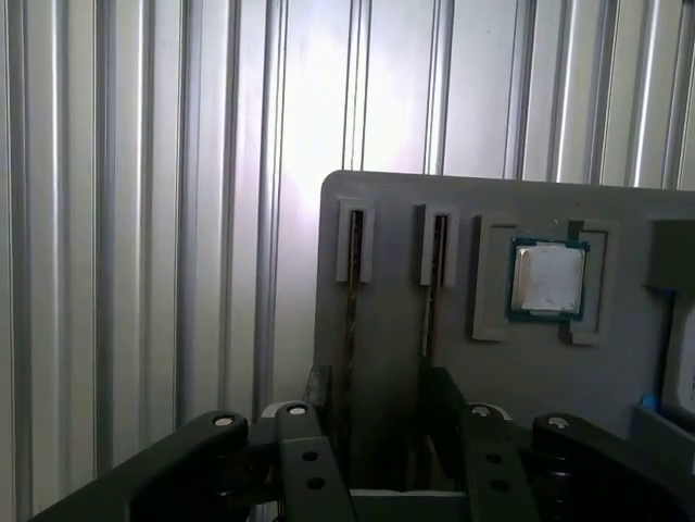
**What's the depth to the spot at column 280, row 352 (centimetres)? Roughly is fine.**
Its depth is about 21 cm.

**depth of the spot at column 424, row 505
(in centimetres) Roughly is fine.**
Somewhere near 8 cm.

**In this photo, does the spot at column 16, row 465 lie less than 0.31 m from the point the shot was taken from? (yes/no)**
yes

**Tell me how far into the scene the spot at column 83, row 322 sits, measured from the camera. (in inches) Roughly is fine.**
It's roughly 8 in from the lens.

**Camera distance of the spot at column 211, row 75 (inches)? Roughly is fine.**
It's 8 in away.

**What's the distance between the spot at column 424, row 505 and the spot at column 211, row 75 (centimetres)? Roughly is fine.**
20 cm or so.

